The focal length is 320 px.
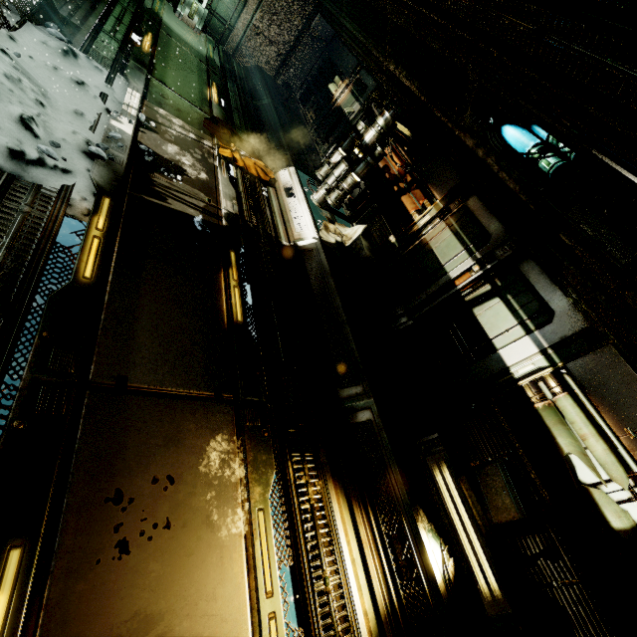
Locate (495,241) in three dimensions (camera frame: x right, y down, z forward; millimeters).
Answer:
(3187, -1392, 5746)

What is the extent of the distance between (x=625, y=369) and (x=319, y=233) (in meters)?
5.37

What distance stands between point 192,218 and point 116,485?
149 inches

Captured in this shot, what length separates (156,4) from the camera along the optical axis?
9727mm

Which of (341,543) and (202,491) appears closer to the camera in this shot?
(202,491)

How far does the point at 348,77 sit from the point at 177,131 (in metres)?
7.61

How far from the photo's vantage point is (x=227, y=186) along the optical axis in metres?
6.14

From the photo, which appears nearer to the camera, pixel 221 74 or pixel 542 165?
pixel 542 165

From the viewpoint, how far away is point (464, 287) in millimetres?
5832

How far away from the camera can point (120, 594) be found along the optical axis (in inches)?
82.7

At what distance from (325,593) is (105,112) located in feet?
22.7

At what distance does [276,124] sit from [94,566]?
35.0ft

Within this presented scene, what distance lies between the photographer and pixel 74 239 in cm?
607

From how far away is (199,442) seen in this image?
3018mm

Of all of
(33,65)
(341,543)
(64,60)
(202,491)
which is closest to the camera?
(202,491)

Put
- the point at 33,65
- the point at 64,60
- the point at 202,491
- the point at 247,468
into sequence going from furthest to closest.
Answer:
the point at 64,60 → the point at 33,65 → the point at 247,468 → the point at 202,491

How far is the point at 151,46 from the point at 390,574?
11233mm

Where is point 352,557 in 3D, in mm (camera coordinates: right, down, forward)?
(367, 2560, 3406)

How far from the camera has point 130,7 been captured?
8211 millimetres

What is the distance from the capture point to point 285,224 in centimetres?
695

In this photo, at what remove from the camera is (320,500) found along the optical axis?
356 centimetres

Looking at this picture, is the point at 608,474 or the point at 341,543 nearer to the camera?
the point at 341,543

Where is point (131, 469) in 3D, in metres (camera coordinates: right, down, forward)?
(-1.49, 1.20, 2.54)
